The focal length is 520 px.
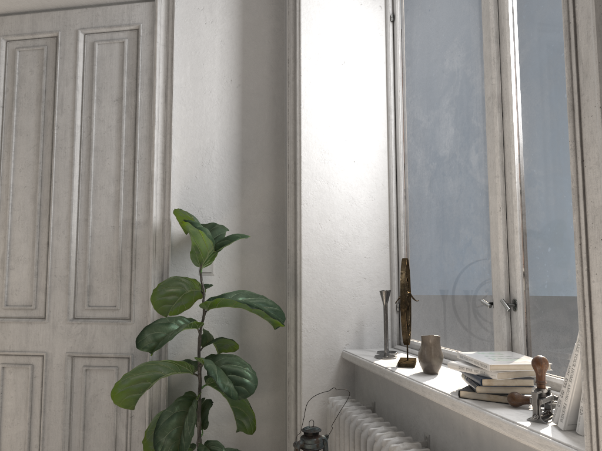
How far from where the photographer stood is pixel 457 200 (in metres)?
2.09

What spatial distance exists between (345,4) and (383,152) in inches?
31.2

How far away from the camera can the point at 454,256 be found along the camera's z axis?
2.11 m

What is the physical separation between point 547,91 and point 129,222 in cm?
207

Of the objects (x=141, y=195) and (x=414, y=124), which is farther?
(x=141, y=195)

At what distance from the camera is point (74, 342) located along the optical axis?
274 cm

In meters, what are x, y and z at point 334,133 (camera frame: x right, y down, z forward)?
(0.17, -0.49, 2.61)

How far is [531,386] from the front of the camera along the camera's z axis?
1.42 m

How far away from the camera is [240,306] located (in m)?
2.37

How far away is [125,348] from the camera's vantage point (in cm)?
269

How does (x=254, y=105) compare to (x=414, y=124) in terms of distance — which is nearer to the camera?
(x=414, y=124)

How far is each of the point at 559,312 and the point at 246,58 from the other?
2130 millimetres

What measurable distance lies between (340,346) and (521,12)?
160 centimetres

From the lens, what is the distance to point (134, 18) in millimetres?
2858

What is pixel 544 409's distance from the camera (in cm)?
129

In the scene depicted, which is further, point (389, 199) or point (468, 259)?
point (389, 199)

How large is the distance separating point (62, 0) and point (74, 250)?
54.6 inches

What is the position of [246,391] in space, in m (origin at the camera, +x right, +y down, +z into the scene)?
(-0.23, 0.67, 2.17)

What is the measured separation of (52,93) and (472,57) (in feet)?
7.39

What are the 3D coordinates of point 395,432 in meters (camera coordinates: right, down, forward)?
(0.33, 0.70, 1.81)

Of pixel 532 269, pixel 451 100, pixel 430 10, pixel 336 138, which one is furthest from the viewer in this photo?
pixel 336 138

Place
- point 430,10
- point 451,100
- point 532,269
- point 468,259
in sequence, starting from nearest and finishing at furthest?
point 532,269, point 468,259, point 451,100, point 430,10

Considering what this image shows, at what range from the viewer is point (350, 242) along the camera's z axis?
8.46ft
